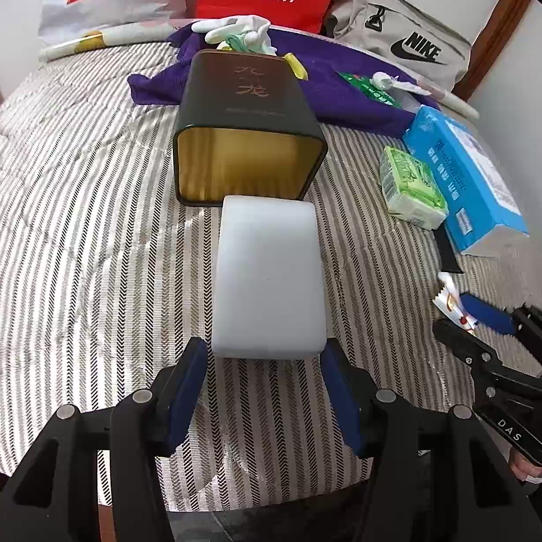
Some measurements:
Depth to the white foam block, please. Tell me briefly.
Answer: 11.8 cm.
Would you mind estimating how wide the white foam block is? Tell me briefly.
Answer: About 4.9 cm across.
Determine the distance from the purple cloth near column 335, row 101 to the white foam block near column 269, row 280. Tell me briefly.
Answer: Just about 20.1 cm.
